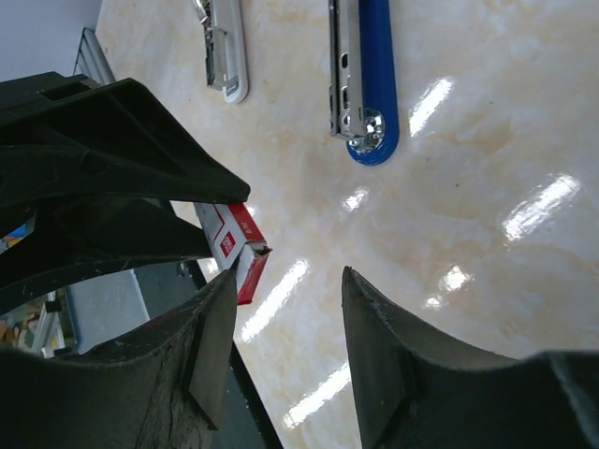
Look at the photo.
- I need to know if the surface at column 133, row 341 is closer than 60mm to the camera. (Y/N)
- N
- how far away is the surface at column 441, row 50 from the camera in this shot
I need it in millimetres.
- 209mm
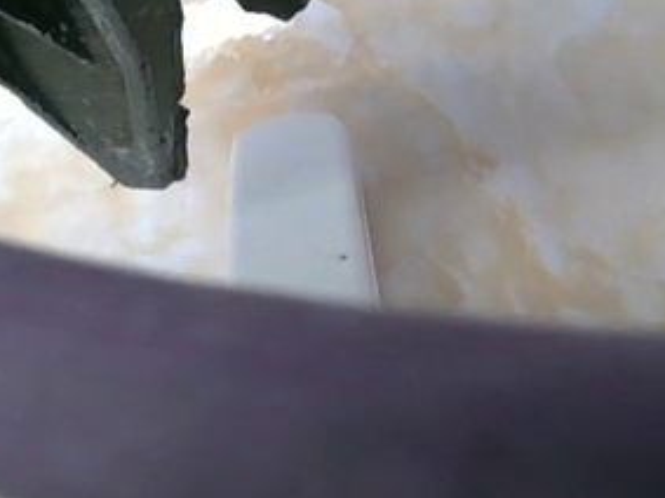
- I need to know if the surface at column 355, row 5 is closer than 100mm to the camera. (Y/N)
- N
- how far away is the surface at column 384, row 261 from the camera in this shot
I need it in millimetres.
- 246mm
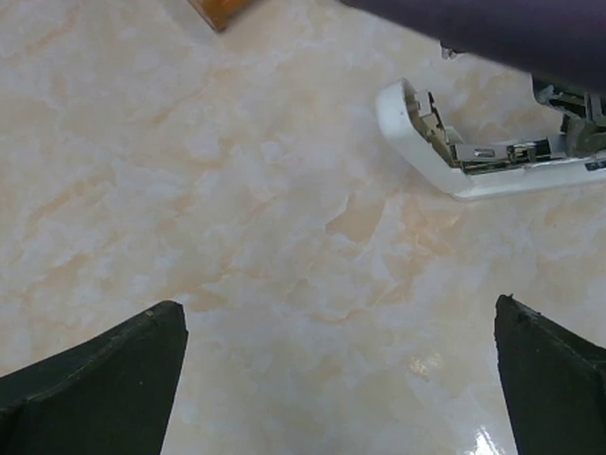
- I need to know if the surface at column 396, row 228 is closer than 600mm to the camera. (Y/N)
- Y
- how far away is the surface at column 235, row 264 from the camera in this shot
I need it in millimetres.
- 357mm
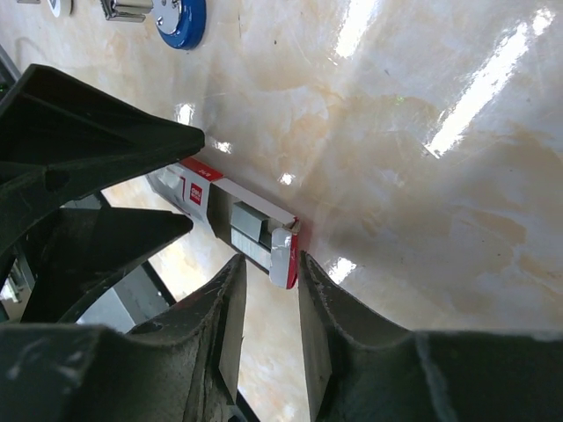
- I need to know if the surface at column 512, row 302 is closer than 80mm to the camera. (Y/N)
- N
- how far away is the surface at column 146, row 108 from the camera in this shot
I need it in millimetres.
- 229mm
